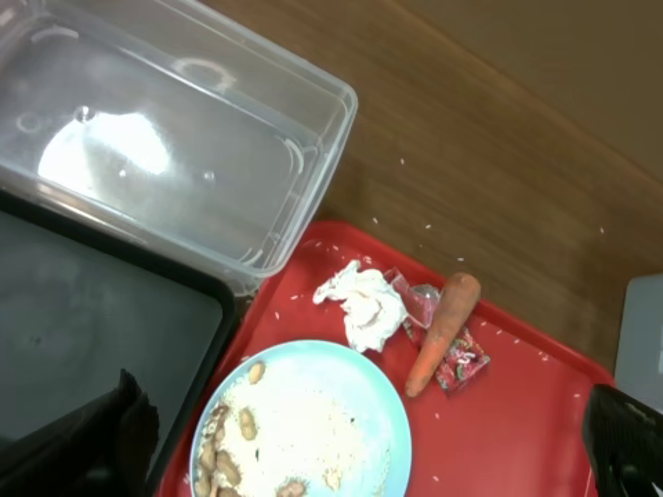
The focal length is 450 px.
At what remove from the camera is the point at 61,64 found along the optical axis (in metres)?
0.44

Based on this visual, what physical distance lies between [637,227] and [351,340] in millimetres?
432

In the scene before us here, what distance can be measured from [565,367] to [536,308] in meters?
0.07

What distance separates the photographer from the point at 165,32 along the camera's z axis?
1.382ft

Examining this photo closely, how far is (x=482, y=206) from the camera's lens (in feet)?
1.67

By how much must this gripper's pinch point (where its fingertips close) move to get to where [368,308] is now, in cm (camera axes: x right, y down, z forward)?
(2.7, 2.1, 31.4)

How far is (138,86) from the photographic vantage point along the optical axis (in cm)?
44.9

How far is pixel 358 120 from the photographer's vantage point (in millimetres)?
502

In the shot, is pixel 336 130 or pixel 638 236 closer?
pixel 336 130

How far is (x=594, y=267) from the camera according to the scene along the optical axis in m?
0.53

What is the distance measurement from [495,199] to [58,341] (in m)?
0.45

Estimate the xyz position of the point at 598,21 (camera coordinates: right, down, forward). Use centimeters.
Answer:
(29.0, -24.7, 45.9)

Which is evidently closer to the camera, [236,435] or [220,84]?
[236,435]

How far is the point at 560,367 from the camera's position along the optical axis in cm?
47.2

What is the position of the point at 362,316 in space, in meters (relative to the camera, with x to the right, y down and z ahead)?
(0.029, 0.063, 0.410)

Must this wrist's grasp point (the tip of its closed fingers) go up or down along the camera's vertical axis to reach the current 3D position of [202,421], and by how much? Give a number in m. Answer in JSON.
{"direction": "down", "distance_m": 0.104}

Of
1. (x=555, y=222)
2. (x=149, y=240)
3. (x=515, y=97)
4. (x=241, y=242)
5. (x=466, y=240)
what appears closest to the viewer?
(x=149, y=240)

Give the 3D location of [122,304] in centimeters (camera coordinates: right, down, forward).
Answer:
(-17.5, 4.7, 39.1)

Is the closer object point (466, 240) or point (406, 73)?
point (466, 240)

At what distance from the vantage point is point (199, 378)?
0.38m

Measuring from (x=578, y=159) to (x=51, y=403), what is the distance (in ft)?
2.05

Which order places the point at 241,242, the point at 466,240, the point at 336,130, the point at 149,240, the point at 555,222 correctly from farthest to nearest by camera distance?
the point at 555,222
the point at 466,240
the point at 241,242
the point at 336,130
the point at 149,240

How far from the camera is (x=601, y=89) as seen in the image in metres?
0.53

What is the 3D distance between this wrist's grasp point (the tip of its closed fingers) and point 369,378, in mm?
326

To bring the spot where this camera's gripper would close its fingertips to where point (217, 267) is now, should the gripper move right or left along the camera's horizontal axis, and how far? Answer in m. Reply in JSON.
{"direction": "left", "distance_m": 0.091}

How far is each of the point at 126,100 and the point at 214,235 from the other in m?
0.16

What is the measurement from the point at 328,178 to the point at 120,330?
0.697 ft
